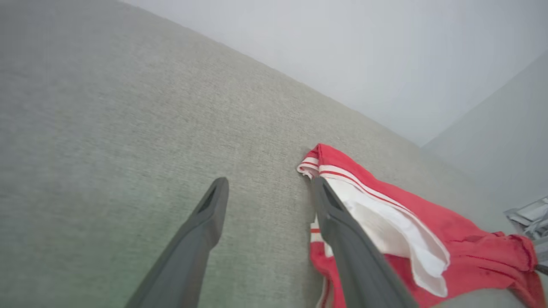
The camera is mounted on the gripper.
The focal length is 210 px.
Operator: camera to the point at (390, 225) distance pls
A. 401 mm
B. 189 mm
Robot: B
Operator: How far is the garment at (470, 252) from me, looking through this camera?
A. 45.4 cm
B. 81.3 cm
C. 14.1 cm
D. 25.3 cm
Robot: D
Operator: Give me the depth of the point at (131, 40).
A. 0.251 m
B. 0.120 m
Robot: A
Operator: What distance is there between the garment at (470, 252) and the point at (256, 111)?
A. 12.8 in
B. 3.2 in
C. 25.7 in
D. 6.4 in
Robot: A
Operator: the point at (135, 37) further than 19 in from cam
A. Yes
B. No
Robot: B
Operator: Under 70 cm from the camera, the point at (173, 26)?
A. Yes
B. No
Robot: A
